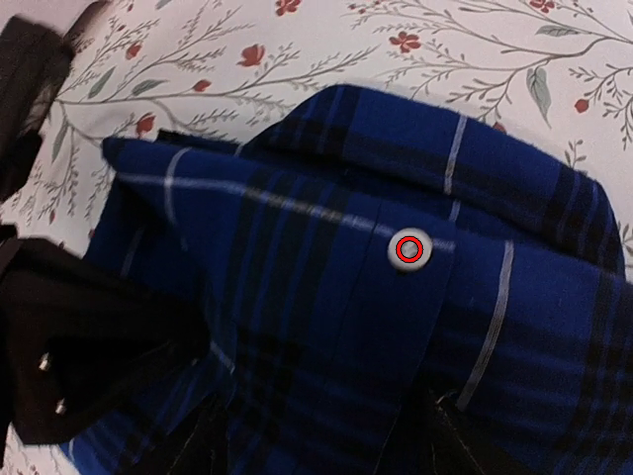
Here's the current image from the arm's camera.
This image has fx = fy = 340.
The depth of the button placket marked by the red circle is nine centimetres.
